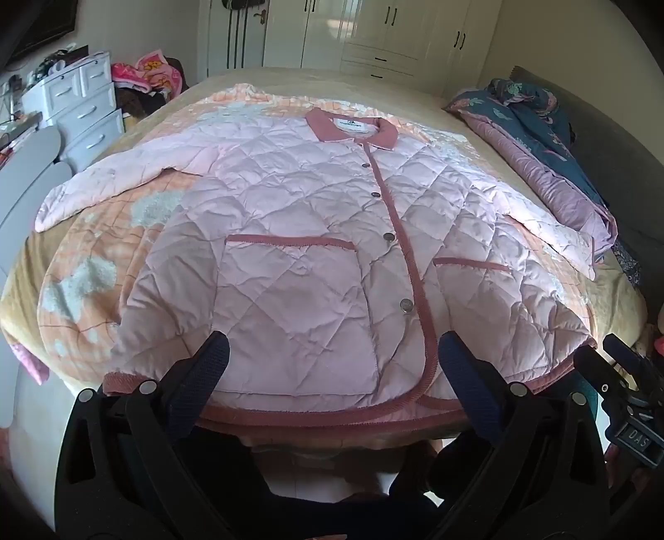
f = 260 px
Please report how much more distance separates the camera from the spot at (288, 99) than from the spot at (283, 305). Answer in centimeters. Answer: 46.0 cm.
Check: the spot at (220, 320) nearer than 30 cm to camera? Yes or no? Answer: Yes.
How far is the spot at (220, 320) from the spot at (288, 99)? Answer in centimeters. Answer: 75.1 cm.
Depth order question: does the spot at (386, 379) come after the spot at (323, 292) going away from the camera? Yes or no? Answer: No.
What depth does the camera see the spot at (357, 228) at? Answer in centimeters. Answer: 31.6 cm.
Compute the depth of the spot at (268, 110) in camera coordinates. Answer in centimeters. Answer: 64.1 cm.
